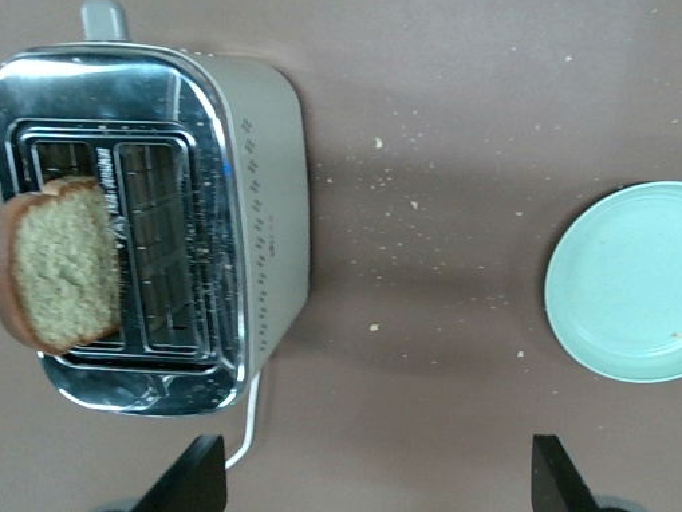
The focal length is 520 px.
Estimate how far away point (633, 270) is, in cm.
49.1
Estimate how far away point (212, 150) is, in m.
0.306
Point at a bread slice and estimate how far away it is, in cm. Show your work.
Position in the image: (52, 270)
Edges: (35, 193), (72, 346)
Apparent size = sqrt((72 - 35)^2 + (346 - 193)^2) = 157 px
Actual size ≈ 9.9 cm
Distance = focal length * actual size / apparent size = 520 * 9.9 / 157 = 32.8 cm
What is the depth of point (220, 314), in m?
0.338
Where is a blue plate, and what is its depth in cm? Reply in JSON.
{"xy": [657, 274], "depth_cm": 49.0}
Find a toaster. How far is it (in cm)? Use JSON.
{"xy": [189, 137], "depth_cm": 30.3}
